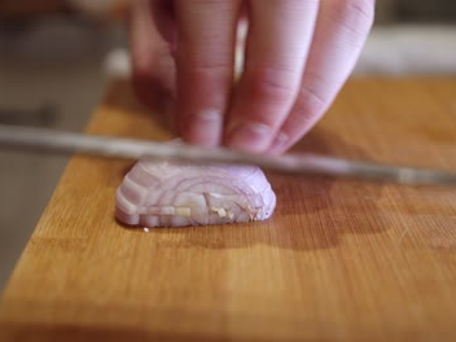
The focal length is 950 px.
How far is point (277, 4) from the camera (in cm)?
26.0
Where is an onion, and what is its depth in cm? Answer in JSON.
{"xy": [193, 194], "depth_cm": 27.7}
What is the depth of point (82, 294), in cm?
24.1
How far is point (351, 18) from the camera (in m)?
0.278
